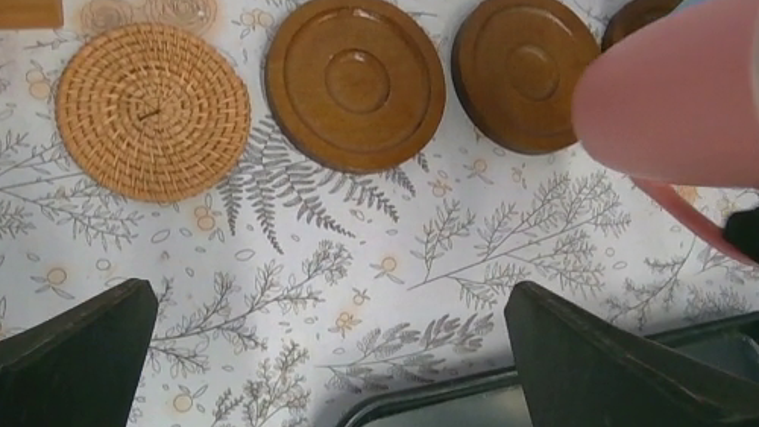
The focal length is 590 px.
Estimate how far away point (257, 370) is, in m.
0.313
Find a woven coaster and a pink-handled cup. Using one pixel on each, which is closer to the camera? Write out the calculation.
Woven coaster: at (152, 105), depth ≈ 31.4 cm
Pink-handled cup: at (709, 98), depth ≈ 21.6 cm
Compare the depths: 21.6 < 31.4
Closer: pink-handled cup
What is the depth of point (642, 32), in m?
0.258
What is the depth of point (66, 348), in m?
0.103
